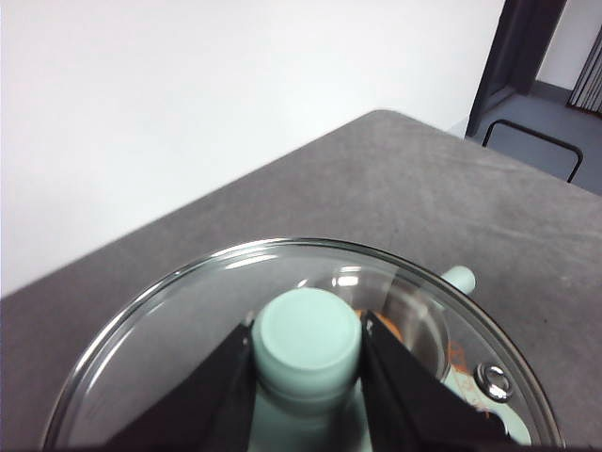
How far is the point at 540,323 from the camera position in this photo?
22.71 inches

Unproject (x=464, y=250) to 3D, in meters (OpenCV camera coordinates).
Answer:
(0.247, 0.037, 0.679)

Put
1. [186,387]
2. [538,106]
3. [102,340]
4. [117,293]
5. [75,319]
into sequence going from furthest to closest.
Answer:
1. [538,106]
2. [117,293]
3. [75,319]
4. [102,340]
5. [186,387]

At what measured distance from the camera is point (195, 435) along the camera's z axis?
0.070 meters

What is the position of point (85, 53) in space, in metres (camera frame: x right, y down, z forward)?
(-0.257, -0.199, 0.494)

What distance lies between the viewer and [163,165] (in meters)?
0.654

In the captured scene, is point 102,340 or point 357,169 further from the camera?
point 357,169

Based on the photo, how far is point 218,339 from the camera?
16.0 cm

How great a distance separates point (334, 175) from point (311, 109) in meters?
0.148

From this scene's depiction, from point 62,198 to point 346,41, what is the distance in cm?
57.5

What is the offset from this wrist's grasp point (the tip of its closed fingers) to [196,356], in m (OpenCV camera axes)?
(-0.042, 0.018, 0.032)

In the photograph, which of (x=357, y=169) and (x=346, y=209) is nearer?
(x=346, y=209)

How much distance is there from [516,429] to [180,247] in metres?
0.572

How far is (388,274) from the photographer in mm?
180

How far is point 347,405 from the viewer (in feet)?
0.366

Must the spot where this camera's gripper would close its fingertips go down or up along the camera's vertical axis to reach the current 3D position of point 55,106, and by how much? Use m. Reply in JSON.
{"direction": "up", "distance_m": 0.169}

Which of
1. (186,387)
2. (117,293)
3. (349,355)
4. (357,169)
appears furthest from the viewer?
(357,169)

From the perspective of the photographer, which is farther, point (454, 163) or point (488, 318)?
point (454, 163)

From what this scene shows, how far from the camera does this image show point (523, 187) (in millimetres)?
820

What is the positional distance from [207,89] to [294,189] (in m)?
0.226

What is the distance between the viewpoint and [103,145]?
0.567 m

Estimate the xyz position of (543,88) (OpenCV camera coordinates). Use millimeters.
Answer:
(1655, -974, 3024)

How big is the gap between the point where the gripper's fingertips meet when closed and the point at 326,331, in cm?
1.5

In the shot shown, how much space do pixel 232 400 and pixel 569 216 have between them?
83.0 centimetres

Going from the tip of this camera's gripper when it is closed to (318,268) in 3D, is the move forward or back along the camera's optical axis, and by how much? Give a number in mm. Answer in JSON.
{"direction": "forward", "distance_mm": 62}

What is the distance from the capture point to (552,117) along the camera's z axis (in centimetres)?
282.6

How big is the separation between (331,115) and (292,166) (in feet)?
0.546
